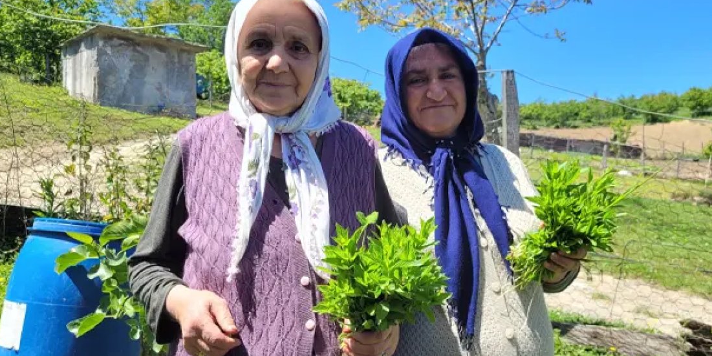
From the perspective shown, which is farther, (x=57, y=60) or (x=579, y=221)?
(x=57, y=60)

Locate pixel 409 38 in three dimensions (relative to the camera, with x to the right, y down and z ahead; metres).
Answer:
(0.20, -0.52, 1.98)

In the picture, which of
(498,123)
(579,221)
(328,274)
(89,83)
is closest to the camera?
(328,274)

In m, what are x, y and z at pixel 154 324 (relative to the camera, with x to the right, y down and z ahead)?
(-0.47, 0.34, 1.25)

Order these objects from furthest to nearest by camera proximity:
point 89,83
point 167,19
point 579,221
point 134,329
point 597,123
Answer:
point 597,123 → point 167,19 → point 89,83 → point 134,329 → point 579,221

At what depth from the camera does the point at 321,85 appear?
1.42 m

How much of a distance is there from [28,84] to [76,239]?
6645 millimetres

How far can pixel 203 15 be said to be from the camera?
168 ft

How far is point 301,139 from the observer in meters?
1.38

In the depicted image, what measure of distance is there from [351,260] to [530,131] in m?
55.6

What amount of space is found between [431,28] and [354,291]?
4.05ft

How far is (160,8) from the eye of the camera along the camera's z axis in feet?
122

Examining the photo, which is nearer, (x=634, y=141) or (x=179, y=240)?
(x=179, y=240)

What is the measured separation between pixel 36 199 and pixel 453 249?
237 inches

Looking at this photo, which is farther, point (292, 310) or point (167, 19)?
point (167, 19)

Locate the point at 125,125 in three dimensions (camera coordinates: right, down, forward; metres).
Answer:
(-2.05, -0.47, 4.80)

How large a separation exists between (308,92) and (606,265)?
722 centimetres

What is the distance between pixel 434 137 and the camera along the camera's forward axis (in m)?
2.00

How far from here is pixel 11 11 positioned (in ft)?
76.3

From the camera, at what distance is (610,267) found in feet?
24.1

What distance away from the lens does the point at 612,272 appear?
7152mm

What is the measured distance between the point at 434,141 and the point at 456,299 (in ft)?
1.98

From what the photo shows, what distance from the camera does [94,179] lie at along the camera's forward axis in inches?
164
